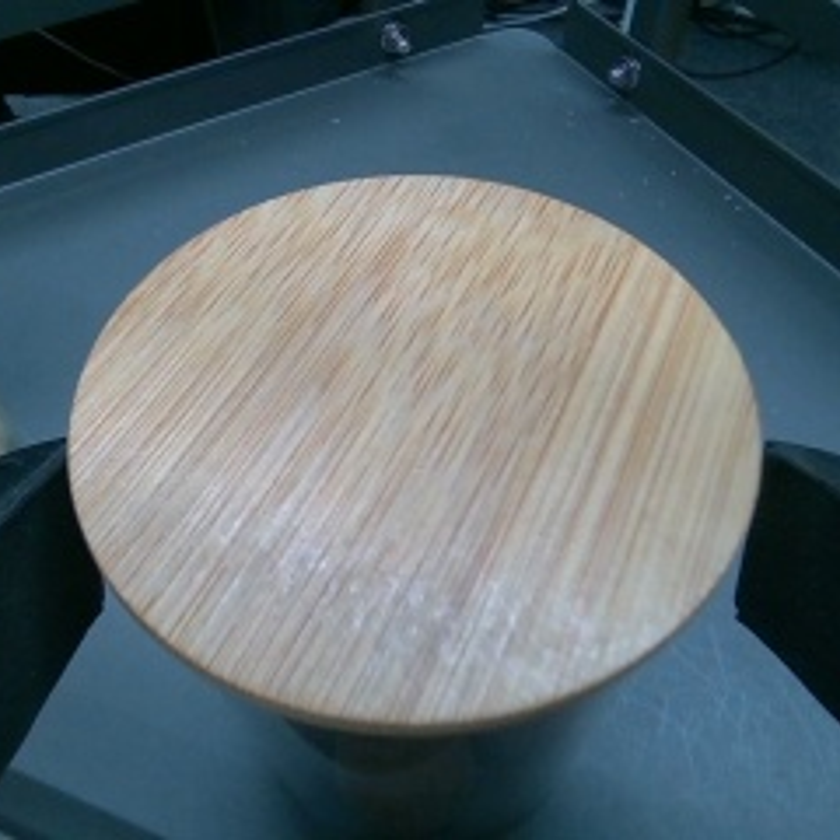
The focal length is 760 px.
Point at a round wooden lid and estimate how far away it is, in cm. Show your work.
Position in the image: (418, 428)
Endpoints: (71, 455), (757, 455)
Apparent span = 757 − 71 = 686 px
Physical span ≈ 6.4 cm
Depth = focal length × physical span / apparent span = 760 × 6.4 / 686 = 7.1 cm
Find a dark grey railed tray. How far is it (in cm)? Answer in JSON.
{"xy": [715, 761], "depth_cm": 13.3}
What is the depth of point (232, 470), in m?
0.071
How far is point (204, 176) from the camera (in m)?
0.239
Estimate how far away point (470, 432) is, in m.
0.073
